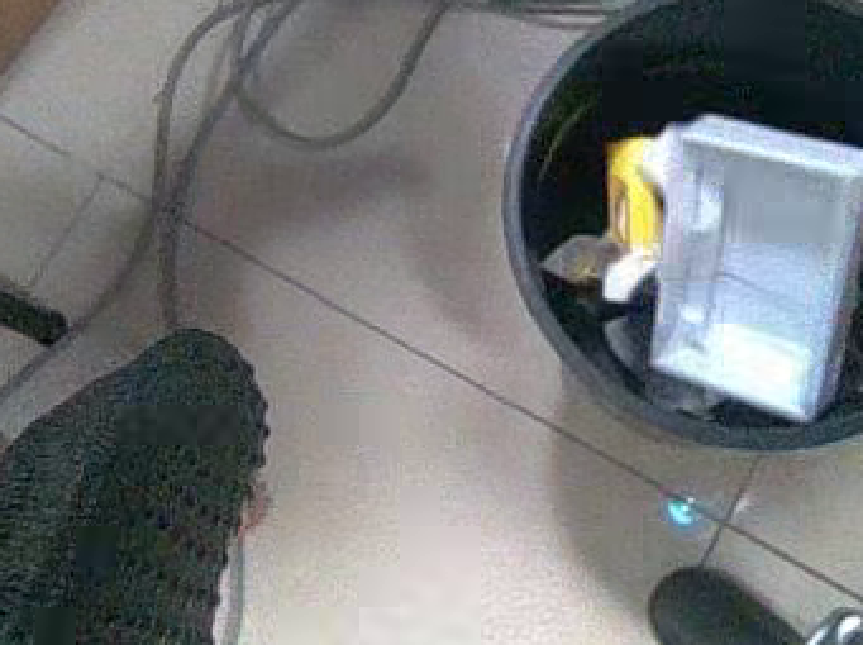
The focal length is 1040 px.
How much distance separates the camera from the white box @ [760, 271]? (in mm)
roughly 552 millimetres
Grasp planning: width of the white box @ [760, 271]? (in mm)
roughly 104 millimetres
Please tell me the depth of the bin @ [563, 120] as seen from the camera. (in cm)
roughly 56 centimetres
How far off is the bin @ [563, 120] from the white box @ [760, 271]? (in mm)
roughly 133 millimetres
